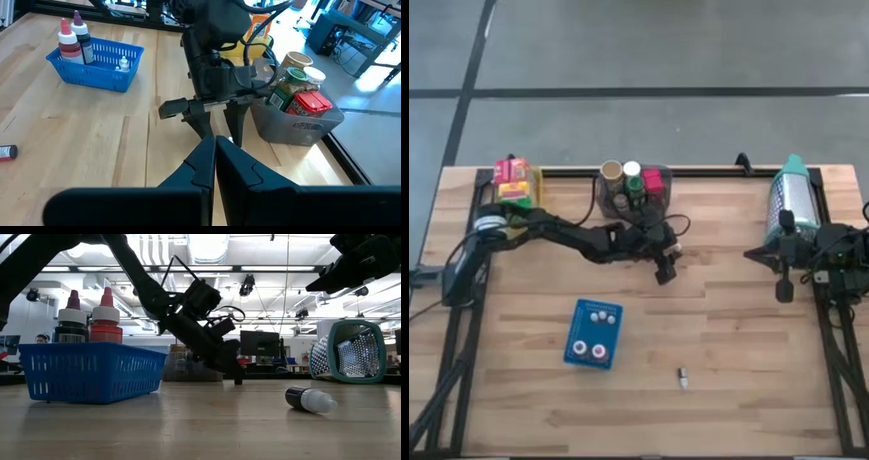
i need the depth for the grey bin @ 294,119
[cm] No need to be exact. Use a full sentence. -> The distance from the camera to the grey bin @ 294,119 comes out to 34 cm.
How far from the camera would you say the spot at 26,76 is? [cm] No need to be exact. Use a full sentence. -> The spot at 26,76 lies at roughly 40 cm from the camera.
How far from the grey bin @ 294,119 is the spot at 177,80? [cm] No need to be exact. Use a full sentence. -> From the spot at 177,80 to the grey bin @ 294,119 it is 28 cm.
Depth estimate for the spot at 216,199, please. [cm] No need to be exact. Use a full sentence. -> From the viewpoint of this photo, the spot at 216,199 is 29 cm away.
Which one is deeper in the image, the spot at 354,55 or the spot at 177,80? Use a full sentence. -> Depth comparison of the spot at 177,80 and the spot at 354,55: the farther is the spot at 354,55.
Please report the distance between the lens and the spot at 226,173. [cm] No need to be exact. Use a full sentence. -> The depth at the spot at 226,173 is 8 cm.
How far does the camera sit from the spot at 378,62? [cm] No need to be exact. Use a full sentence. -> The z-distance from the camera to the spot at 378,62 is 289 cm.
